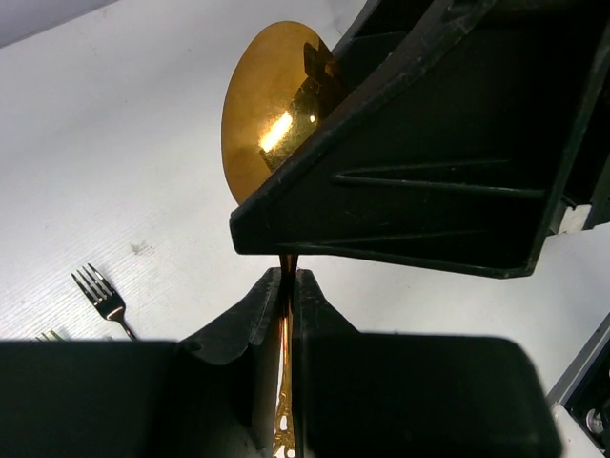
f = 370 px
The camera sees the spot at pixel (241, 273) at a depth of 40.2 centimeters.
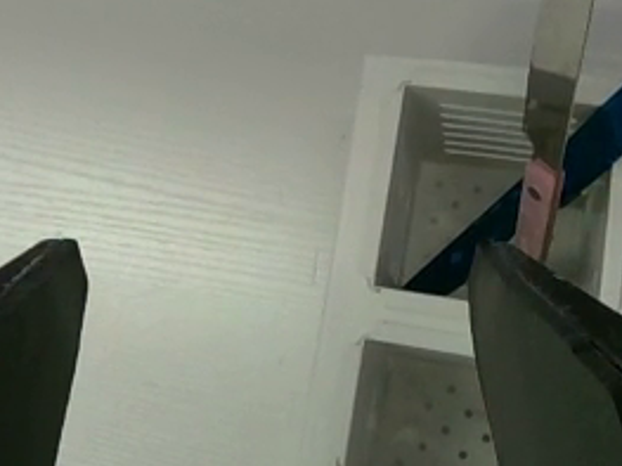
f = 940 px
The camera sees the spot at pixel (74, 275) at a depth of 15.1 centimeters.
